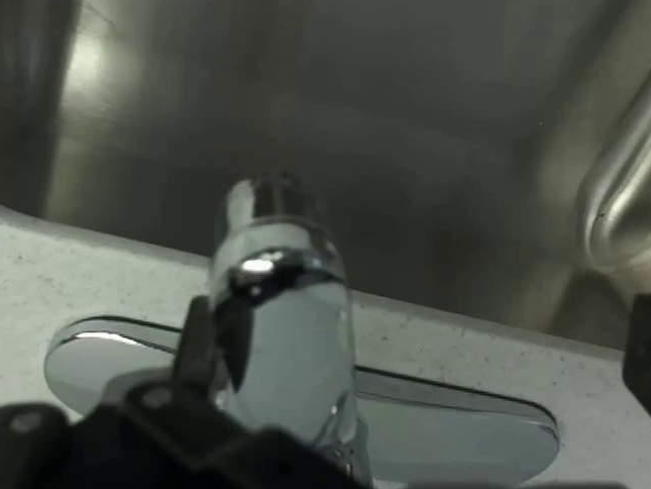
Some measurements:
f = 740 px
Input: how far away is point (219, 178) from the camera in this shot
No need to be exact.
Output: About 415 millimetres.
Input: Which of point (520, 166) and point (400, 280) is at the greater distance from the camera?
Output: Point (520, 166).
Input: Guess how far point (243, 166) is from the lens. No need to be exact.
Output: About 428 millimetres.
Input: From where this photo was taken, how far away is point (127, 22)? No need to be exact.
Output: About 393 millimetres.
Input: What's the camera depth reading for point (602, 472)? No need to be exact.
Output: About 411 millimetres.
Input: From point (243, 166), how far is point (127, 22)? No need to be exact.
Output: About 102 millimetres.
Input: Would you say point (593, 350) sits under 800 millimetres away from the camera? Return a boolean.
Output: True
